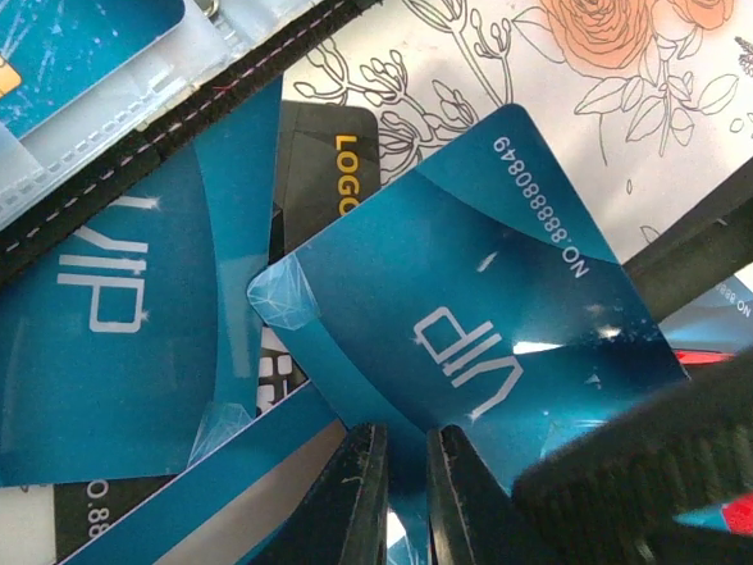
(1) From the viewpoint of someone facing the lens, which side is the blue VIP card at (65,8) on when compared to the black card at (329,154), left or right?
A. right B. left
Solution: A
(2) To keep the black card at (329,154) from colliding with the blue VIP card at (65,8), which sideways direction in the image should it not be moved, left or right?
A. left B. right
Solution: A
